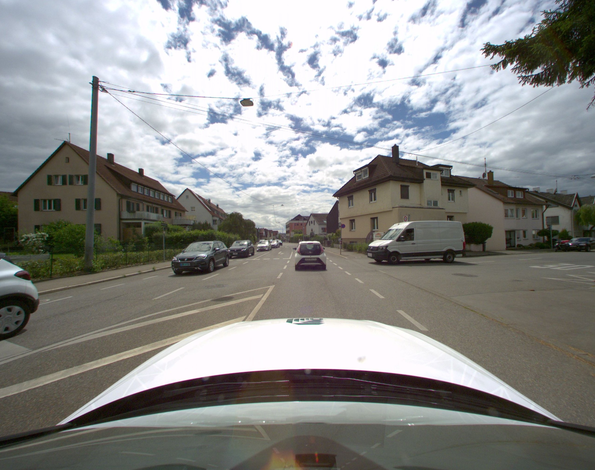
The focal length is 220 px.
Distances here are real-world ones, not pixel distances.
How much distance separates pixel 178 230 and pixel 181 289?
26697 mm

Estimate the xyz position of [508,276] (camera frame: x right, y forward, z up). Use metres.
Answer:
(7.86, 8.22, -1.54)

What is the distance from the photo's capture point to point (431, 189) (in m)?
22.0

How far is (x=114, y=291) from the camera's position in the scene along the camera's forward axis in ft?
23.5

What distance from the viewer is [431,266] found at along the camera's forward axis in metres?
11.2

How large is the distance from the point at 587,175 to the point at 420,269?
22.1m

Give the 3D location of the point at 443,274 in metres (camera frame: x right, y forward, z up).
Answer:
(5.75, 8.75, -1.54)

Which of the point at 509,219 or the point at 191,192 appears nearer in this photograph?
the point at 509,219

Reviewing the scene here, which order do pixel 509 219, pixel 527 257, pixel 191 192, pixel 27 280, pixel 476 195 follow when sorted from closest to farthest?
1. pixel 27 280
2. pixel 527 257
3. pixel 509 219
4. pixel 476 195
5. pixel 191 192

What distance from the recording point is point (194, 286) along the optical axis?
7.41m

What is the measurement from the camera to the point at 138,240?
2653 centimetres

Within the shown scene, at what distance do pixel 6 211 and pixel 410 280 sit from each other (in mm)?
40214

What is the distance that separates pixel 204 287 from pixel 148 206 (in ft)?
103

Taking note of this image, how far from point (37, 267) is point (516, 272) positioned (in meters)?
15.3

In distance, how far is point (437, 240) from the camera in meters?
13.2

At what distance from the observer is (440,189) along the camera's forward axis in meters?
22.5

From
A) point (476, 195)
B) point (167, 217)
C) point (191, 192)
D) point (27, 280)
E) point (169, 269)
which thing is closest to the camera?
point (27, 280)

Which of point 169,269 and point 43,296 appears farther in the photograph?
point 169,269

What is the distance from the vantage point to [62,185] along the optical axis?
25712 millimetres

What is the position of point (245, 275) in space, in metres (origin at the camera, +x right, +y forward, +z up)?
(-2.16, 9.45, -1.68)

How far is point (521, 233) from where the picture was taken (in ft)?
93.1

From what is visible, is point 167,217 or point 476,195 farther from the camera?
point 167,217

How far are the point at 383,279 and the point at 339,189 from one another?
2194 cm
